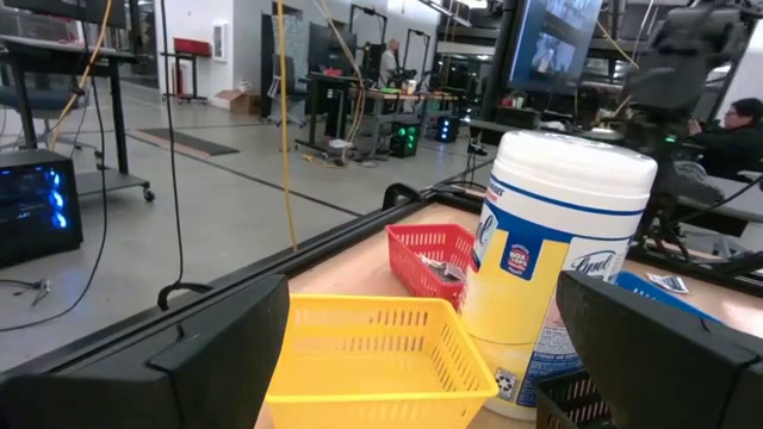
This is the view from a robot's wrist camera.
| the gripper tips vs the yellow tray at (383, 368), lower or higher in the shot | higher |
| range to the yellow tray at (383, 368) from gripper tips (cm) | 24 |
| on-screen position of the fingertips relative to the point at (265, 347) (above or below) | above |
